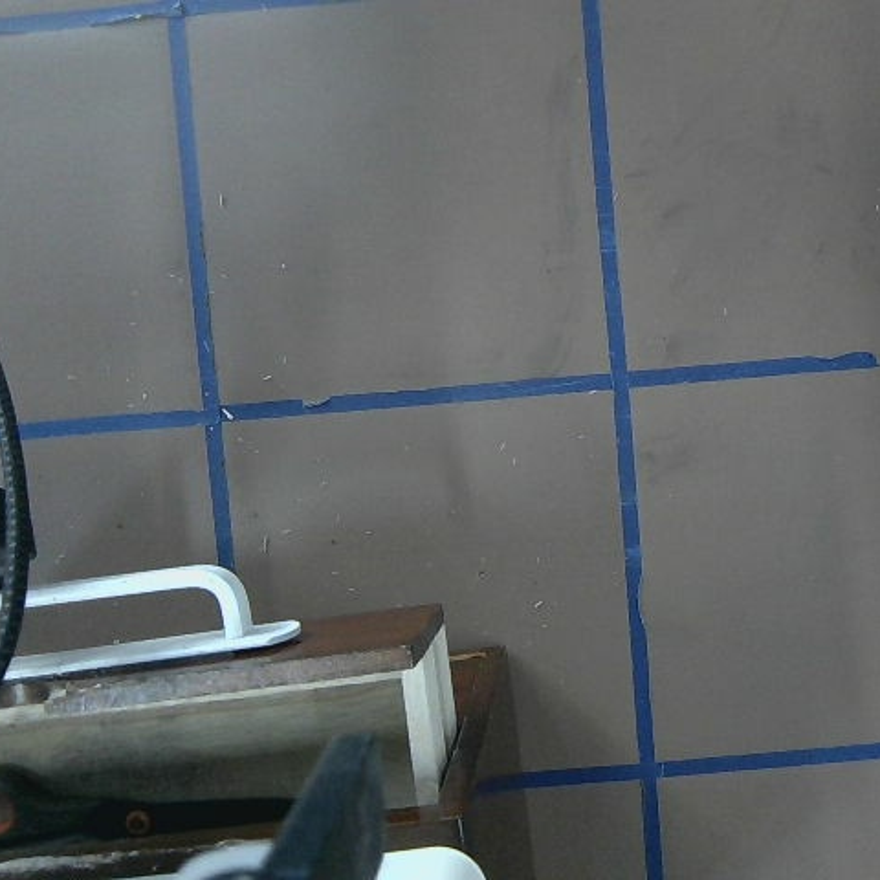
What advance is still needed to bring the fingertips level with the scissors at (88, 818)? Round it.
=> 17 centimeters.
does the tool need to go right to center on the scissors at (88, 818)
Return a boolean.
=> False
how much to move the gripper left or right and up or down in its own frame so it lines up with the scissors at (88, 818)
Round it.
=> 21 centimeters to the left, 12 centimeters down.
